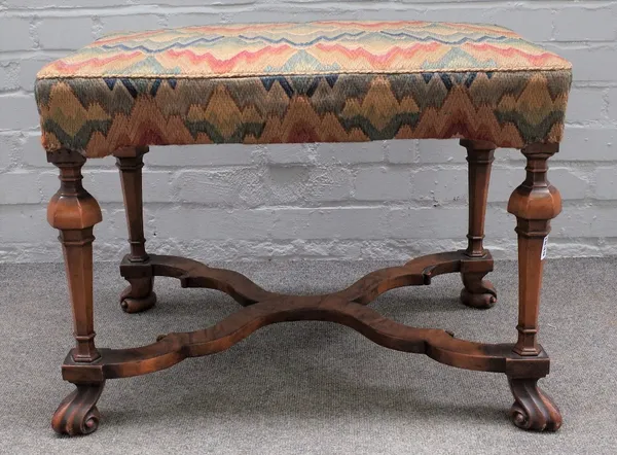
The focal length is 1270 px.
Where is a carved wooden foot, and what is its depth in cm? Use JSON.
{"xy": [533, 407], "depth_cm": 155.0}
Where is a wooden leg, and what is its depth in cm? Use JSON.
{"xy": [531, 264], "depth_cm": 153.1}
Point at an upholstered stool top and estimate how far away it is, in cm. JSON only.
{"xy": [303, 88], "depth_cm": 144.8}
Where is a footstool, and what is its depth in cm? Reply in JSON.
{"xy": [303, 108], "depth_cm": 145.6}
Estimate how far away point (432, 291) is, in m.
2.02
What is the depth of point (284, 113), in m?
1.46
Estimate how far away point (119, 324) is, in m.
1.91
